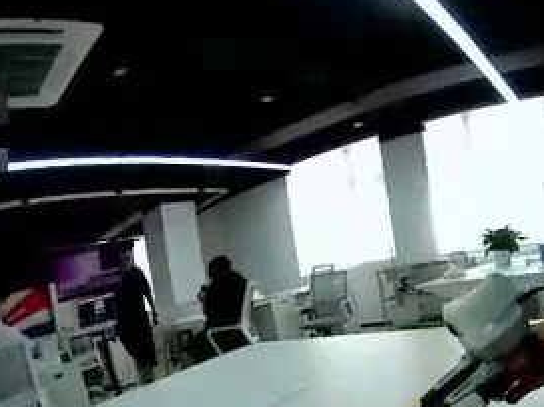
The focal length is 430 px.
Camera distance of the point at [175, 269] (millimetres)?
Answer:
6678 mm.
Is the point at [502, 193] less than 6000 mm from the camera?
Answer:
Yep.
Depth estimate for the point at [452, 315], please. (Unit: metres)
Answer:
0.379 m.
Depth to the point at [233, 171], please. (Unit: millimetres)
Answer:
6671 mm.
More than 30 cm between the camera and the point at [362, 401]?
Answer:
Yep.
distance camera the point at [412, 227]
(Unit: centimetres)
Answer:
519.3 cm.
